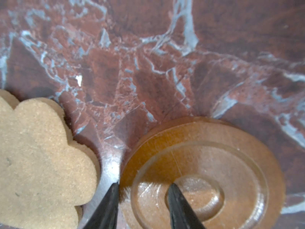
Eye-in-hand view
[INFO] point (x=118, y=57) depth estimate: 7.8 cm.
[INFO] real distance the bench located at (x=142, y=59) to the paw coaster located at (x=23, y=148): 10.6 cm.
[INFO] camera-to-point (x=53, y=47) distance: 7.6 cm.
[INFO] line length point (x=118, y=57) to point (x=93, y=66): 1.7 cm.
